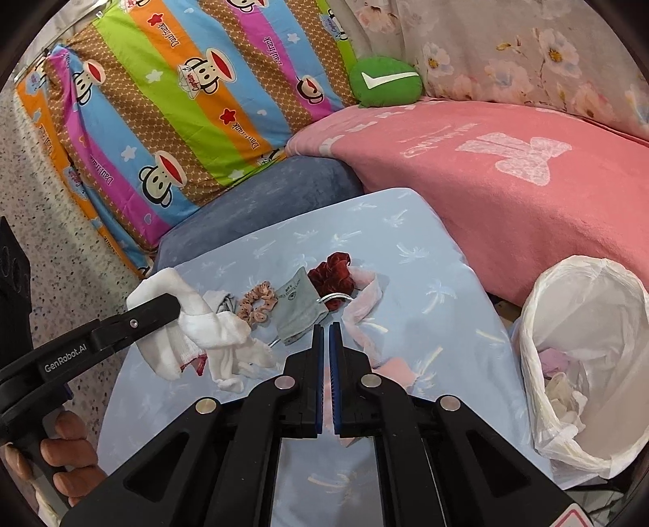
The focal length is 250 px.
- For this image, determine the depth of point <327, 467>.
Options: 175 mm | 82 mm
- 175 mm
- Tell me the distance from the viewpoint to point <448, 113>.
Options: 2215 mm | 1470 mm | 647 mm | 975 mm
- 647 mm
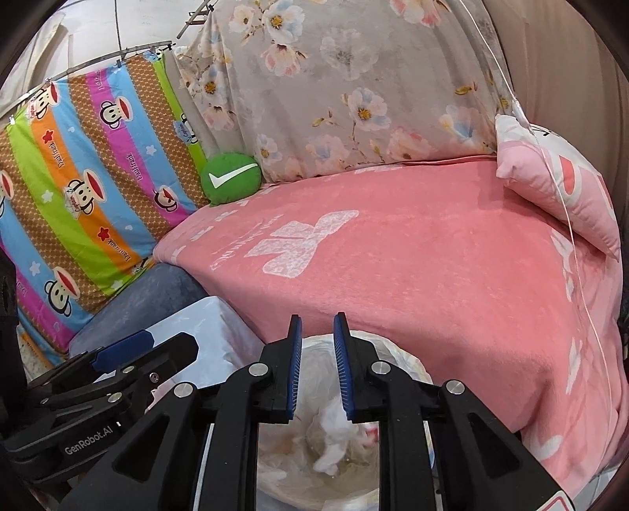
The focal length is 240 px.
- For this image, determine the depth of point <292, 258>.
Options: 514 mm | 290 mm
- 514 mm
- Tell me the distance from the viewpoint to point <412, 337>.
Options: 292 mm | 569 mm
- 292 mm
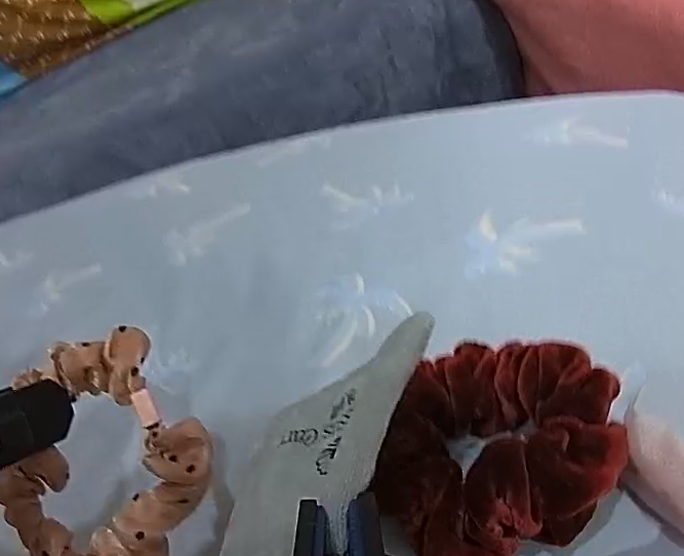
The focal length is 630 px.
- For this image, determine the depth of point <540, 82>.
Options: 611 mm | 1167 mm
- 611 mm
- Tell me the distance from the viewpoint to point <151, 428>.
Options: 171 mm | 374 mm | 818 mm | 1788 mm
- 171 mm
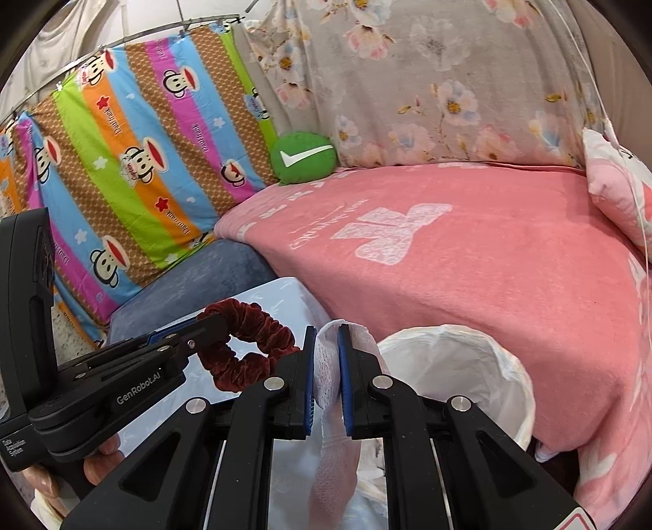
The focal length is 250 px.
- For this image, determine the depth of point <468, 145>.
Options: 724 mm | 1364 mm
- 724 mm
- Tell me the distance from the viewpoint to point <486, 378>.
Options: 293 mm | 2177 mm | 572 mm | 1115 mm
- 293 mm
